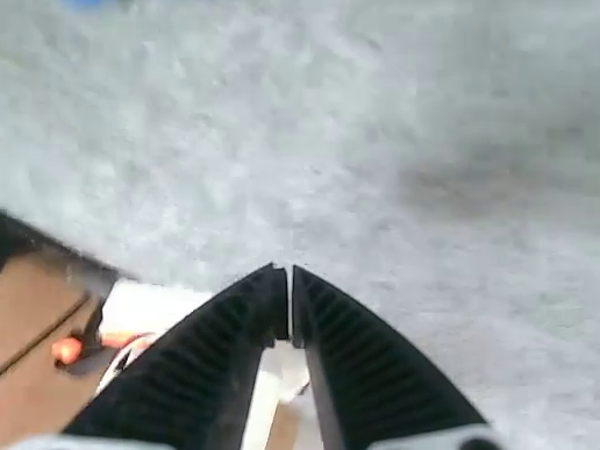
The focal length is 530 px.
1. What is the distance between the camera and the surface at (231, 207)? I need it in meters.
around 0.165 meters
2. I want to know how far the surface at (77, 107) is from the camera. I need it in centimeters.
around 14.3 centimeters
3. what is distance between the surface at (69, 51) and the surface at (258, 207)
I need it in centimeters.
around 6.5 centimeters
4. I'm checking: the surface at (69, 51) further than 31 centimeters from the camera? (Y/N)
N
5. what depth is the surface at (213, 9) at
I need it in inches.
around 4.1 inches
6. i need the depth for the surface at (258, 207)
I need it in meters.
around 0.161 meters
